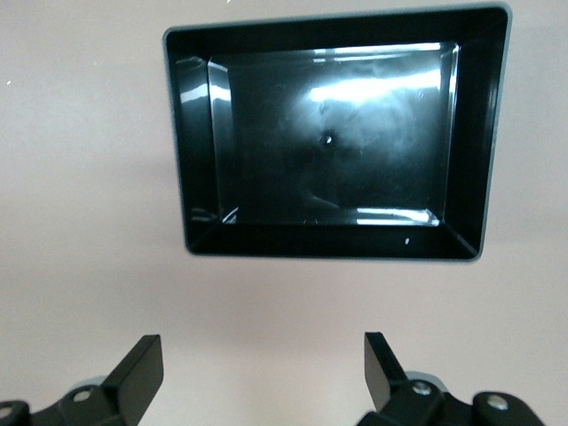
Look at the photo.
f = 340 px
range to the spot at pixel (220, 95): 17.6 in
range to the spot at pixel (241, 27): 13.6 in
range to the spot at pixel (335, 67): 16.5 in
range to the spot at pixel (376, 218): 18.1 in
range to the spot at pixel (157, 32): 17.3 in
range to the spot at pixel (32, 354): 24.1 in
